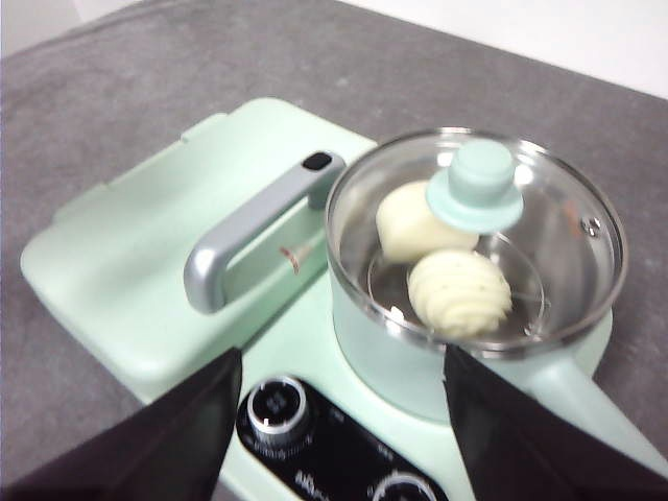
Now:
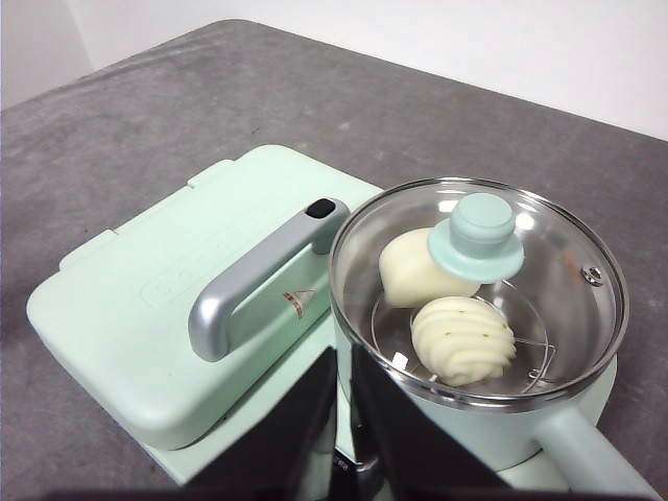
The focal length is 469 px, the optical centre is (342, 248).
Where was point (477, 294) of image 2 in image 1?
[475, 250]
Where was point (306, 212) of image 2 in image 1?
[302, 164]
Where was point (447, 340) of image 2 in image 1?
[443, 293]
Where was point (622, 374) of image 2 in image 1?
[616, 331]
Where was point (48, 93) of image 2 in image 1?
[36, 47]
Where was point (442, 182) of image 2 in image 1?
[441, 134]
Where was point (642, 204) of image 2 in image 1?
[643, 163]
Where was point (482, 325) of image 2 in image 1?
[479, 278]
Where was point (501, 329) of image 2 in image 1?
[498, 282]
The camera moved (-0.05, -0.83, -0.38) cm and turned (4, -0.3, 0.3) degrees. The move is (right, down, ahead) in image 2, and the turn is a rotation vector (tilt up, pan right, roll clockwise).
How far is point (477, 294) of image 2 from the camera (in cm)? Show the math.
Same point in image 1: (475, 250)
Lens distortion: small
Without the rotation = (475, 250) rotated by (-4, 0.3, -0.3) degrees = (478, 282)
Shift in y = 282 - 294 = -12 px
Pixels from centre = 282 - 248 = 34 px
Depth = (focal length * move down - pixels from centre * move ahead) / shift = (469 * (-0.83) - 34 * (-0.38)) / (-12) = (-389.27 - (-12.92)) / (-12) = -376.35 / (-12) = 31.4 cm
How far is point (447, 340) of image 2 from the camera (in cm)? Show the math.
Same point in image 1: (443, 293)
Lens distortion: small
Without the rotation = (443, 293) rotated by (-4, 0.3, -0.3) degrees = (447, 326)
Shift in y = 326 - 340 = -14 px
Pixels from centre = 326 - 248 = 78 px
Depth = (focal length * move down - pixels from centre * move ahead) / shift = (469 * (-0.83) - 78 * (-0.38)) / (-14) = (-389.27 - (-29.64)) / (-14) = -359.63 / (-14) = 25.7 cm
